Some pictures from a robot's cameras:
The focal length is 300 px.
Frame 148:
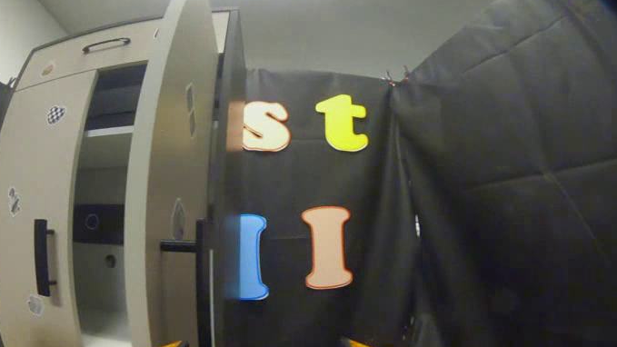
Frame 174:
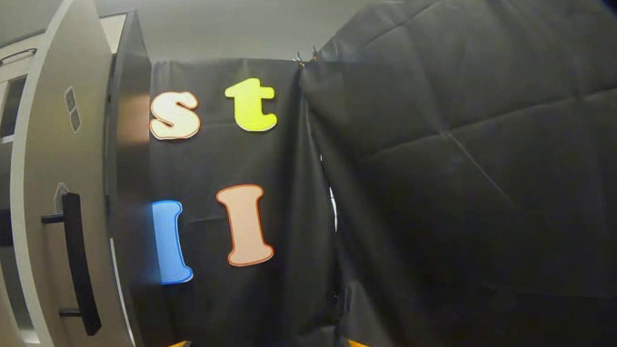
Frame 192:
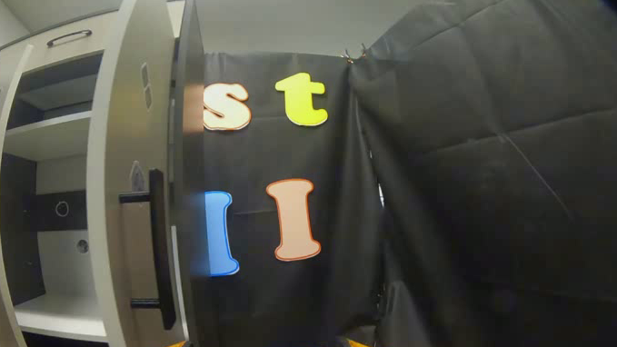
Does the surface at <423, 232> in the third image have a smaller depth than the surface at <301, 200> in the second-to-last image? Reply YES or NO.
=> YES
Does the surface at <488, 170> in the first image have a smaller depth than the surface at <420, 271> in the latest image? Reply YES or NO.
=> YES
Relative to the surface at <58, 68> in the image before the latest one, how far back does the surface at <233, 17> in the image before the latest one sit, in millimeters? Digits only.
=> 626
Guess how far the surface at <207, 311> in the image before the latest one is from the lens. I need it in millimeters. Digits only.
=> 462
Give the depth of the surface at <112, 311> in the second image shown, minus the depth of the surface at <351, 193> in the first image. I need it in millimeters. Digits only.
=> -418
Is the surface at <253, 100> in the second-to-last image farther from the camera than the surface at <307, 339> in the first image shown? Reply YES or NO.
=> YES
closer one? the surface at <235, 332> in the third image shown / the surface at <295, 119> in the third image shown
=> surface at <235, 332> in the third image shown
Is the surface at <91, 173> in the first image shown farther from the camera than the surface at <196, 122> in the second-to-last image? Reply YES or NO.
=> NO
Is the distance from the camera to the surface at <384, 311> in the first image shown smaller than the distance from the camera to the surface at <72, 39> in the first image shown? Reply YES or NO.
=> NO
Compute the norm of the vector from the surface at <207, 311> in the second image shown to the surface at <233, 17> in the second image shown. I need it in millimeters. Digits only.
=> 866
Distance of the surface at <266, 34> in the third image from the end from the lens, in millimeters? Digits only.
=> 726
